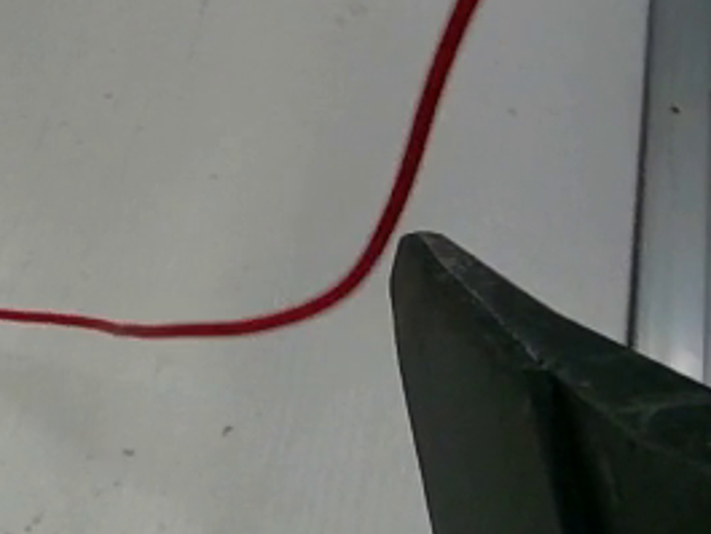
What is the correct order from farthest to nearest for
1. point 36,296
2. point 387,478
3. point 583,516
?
1. point 36,296
2. point 387,478
3. point 583,516

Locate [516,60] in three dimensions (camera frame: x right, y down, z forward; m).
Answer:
(0.055, -0.072, 0.375)

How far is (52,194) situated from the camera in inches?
13.80

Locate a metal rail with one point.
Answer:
[706, 22]

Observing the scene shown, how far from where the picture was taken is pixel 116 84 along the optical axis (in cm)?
37.0

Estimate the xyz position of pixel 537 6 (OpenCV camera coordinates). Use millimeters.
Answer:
(65, -94, 385)

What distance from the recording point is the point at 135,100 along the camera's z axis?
1.206 feet

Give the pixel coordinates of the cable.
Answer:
(417, 154)

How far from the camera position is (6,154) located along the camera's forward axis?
358mm

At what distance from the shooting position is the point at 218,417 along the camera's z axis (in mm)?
319

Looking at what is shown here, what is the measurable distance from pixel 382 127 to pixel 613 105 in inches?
3.02

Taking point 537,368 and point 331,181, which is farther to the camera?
point 331,181

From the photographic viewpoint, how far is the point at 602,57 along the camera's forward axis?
37.5 cm

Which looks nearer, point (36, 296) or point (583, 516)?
point (583, 516)

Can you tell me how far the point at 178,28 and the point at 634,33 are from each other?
0.161 m

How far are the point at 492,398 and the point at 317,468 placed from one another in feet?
0.695

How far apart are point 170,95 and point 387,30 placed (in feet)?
0.269

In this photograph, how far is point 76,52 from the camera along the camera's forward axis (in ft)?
1.235

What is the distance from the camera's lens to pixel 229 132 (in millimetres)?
362
